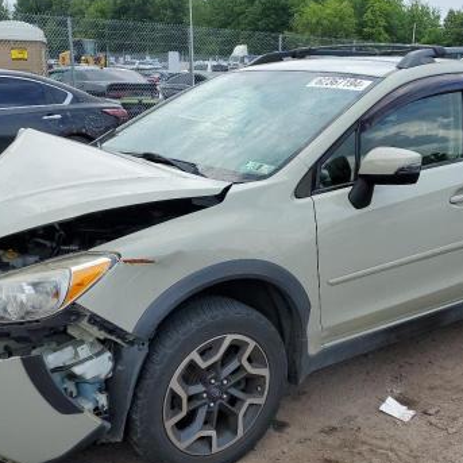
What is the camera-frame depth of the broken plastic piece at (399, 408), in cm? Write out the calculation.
Edges: (382, 402), (411, 419)
Real span parallel to the image plane ≈ 17.9 cm
Span in pixels = √((411 - 382)² + (419 - 402)²) = 34 px
Focal length ≈ 690 px
Distance = focal length · real span / span in pixels = 690 · 17.9 / 34 = 363.3 cm
